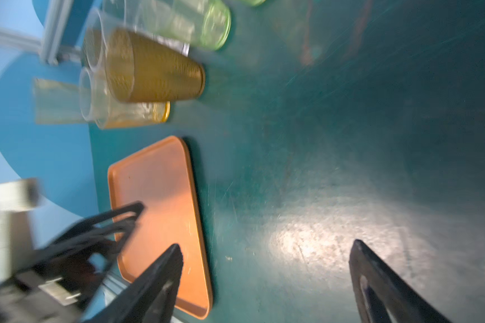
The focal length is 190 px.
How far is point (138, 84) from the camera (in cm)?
19.9
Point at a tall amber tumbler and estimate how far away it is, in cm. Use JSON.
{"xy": [150, 73], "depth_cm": 20.5}
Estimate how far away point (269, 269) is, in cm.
22.1
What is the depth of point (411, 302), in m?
0.06
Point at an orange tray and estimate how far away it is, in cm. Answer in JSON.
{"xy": [150, 177], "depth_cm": 38.5}
